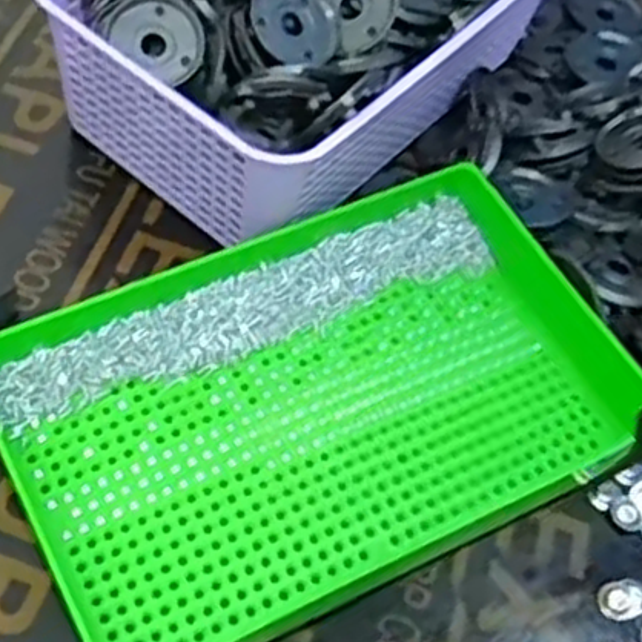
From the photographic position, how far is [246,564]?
38.9 centimetres

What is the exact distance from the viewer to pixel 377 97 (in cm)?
43.2

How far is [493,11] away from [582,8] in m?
0.149

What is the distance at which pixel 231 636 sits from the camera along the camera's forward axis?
1.226 feet

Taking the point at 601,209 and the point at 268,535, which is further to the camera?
the point at 601,209

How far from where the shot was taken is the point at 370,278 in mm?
464

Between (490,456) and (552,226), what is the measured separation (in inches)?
4.80

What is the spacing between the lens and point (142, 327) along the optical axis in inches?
16.79

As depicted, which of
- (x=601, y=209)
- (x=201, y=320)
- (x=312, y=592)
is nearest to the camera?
(x=312, y=592)

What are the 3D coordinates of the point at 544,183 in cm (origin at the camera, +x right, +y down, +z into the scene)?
(10.4, -6.5, 50.2)

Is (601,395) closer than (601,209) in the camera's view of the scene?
Yes

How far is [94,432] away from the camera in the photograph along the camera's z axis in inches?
16.09

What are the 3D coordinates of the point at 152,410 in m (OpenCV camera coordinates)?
(-0.069, 0.037, 0.418)

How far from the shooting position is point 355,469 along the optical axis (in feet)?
1.370

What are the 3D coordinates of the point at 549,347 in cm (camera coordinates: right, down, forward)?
(9.8, 1.2, 46.2)

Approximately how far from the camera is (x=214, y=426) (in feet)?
1.371

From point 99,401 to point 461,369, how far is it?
0.510ft

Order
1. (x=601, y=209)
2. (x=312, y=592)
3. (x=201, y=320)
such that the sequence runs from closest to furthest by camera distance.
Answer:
(x=312, y=592) → (x=201, y=320) → (x=601, y=209)

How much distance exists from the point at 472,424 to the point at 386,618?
0.089 meters

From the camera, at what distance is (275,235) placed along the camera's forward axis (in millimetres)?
451

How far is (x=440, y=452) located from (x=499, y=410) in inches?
1.40
